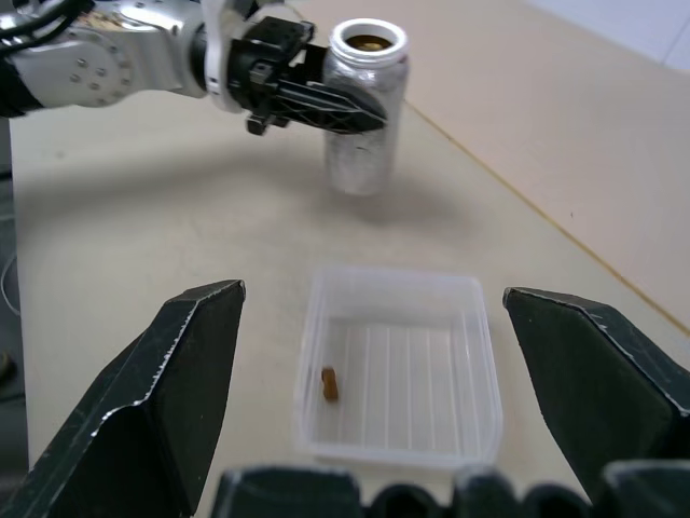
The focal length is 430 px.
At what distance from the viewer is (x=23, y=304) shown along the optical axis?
0.283 metres

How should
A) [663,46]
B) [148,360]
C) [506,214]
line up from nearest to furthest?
[148,360]
[506,214]
[663,46]

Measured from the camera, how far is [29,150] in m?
0.392

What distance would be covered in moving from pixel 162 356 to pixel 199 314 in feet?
0.039

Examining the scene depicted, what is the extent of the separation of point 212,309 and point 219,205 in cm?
28.7

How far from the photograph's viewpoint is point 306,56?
11.19 inches

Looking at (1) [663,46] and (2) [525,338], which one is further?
(1) [663,46]

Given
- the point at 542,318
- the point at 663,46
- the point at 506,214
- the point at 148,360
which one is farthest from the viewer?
the point at 663,46

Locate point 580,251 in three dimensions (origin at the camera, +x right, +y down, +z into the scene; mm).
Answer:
(188, -4, 331)

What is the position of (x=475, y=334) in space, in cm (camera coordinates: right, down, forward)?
(8.9, 5.0, 27.8)

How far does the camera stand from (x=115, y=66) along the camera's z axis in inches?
10.85

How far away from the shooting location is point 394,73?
0.871ft

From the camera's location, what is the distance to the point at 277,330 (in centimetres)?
27.5

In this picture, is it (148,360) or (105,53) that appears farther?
(105,53)

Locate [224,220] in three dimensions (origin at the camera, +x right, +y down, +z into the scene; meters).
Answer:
(-0.092, -0.029, 0.342)

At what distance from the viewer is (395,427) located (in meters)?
0.237

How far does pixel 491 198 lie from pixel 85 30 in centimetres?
31.9

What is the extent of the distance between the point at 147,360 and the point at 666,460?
7.6cm

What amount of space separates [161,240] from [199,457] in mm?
282

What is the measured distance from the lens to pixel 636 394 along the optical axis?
0.062 metres

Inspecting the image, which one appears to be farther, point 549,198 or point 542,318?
point 549,198

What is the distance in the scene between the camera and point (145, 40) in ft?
0.880
